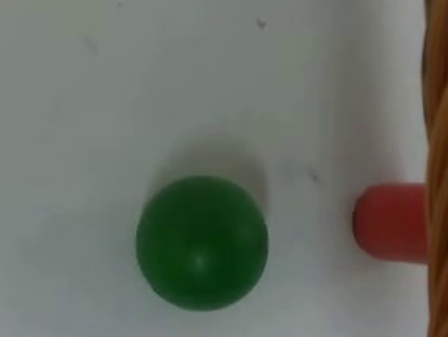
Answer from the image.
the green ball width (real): 4.3 cm
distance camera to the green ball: 29.8 cm
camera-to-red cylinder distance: 33.4 cm
